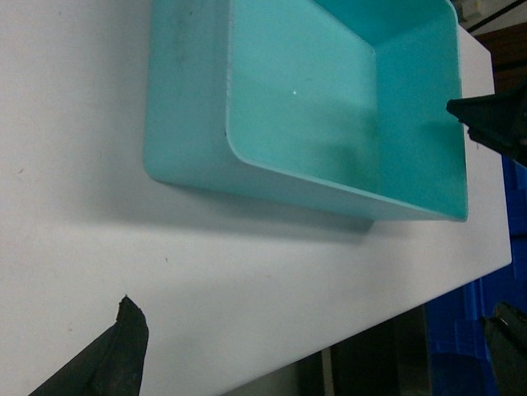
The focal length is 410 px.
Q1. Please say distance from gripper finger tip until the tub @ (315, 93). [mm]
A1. 338

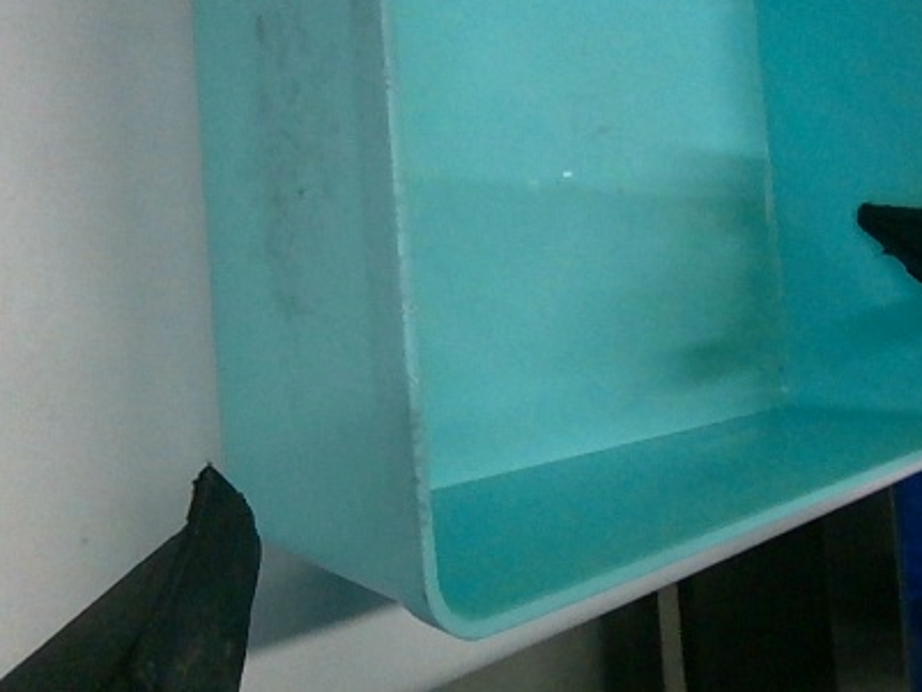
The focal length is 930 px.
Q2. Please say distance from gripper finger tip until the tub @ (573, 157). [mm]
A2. 275

